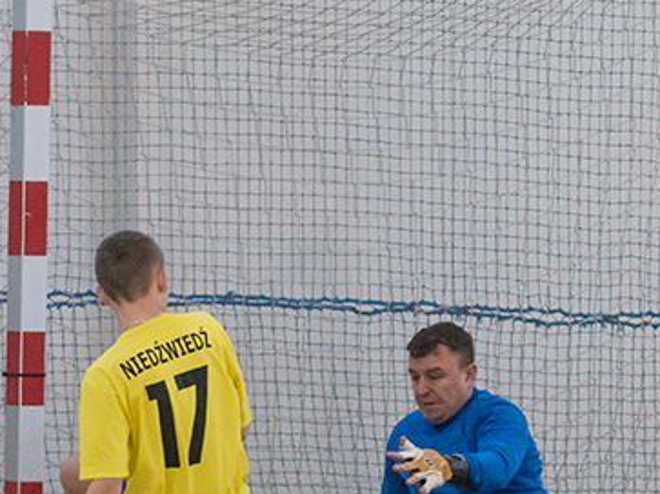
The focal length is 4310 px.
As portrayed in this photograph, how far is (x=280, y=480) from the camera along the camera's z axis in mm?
20852

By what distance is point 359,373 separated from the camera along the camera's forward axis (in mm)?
21151

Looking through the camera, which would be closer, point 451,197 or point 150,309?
point 150,309

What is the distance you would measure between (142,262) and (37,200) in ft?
4.85

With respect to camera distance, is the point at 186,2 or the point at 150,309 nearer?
the point at 150,309

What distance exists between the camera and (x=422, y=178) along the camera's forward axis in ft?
70.6

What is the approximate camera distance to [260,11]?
20.7 metres

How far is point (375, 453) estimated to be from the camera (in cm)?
2111

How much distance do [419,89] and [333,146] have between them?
2.19 ft

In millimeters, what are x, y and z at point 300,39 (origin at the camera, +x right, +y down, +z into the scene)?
(-141, -1006, 20843)

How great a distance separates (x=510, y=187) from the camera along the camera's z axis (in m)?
22.0

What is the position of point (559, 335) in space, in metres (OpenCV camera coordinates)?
(1.17, 0.45, 21.94)

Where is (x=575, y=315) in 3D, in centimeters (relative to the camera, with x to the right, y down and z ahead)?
(125, 35, 2195)

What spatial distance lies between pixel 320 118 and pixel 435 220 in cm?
88

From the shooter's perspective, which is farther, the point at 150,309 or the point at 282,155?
the point at 282,155

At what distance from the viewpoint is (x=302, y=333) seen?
21.0 meters

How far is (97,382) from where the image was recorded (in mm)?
14075

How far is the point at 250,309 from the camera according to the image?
2074cm

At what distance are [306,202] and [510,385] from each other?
1.52 meters

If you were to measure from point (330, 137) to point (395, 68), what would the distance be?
1.85ft

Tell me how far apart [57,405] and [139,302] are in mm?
5635
